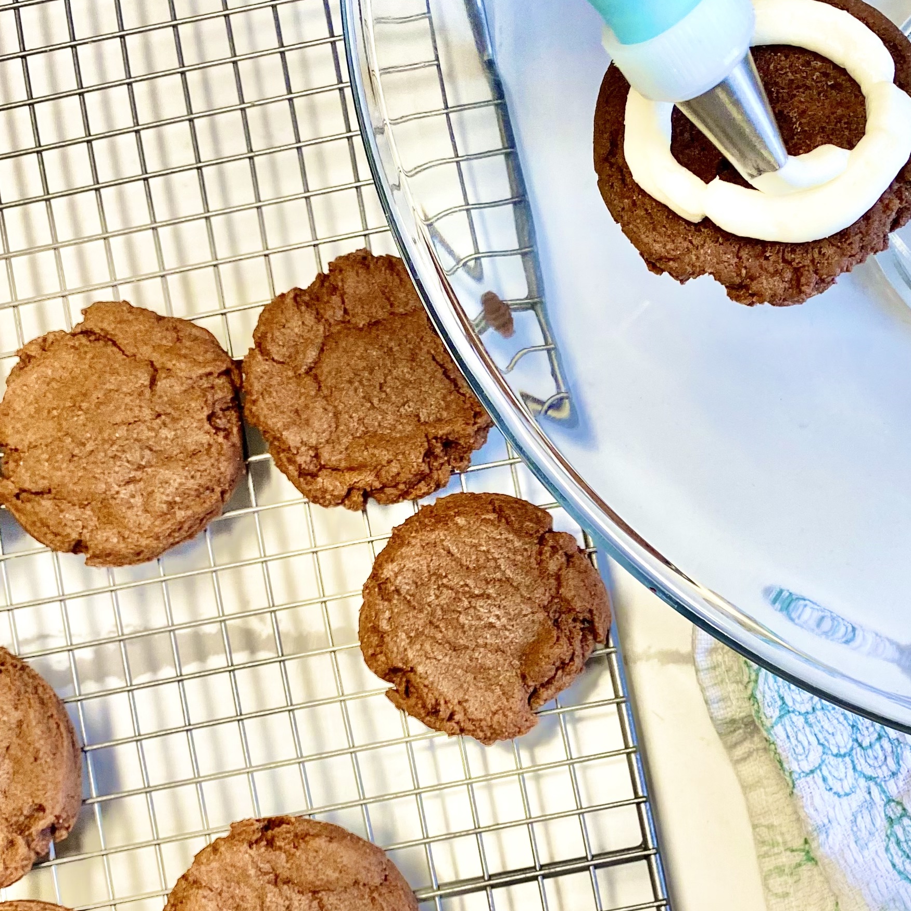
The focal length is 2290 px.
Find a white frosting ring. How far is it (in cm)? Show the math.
Location: (806, 176)
Edges: (661, 201), (897, 87)
Apparent span = √((897 - 661)² + (201 - 87)²) = 262 px
Physical span ≈ 4.7 cm
Distance = focal length · physical span / apparent span = 2290 · 4.7 / 262 = 41.1 cm
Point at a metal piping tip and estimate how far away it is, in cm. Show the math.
Location: (740, 121)
Edges: (718, 81), (768, 171)
Apparent span = √((768 - 718)² + (171 - 81)²) = 103 px
Physical span ≈ 1.8 cm
Distance = focal length · physical span / apparent span = 2290 · 1.8 / 103 = 40.0 cm
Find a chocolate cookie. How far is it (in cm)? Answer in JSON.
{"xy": [803, 128], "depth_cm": 41.8}
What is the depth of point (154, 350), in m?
0.517
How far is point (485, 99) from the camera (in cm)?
41.9
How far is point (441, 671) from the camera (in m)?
0.507
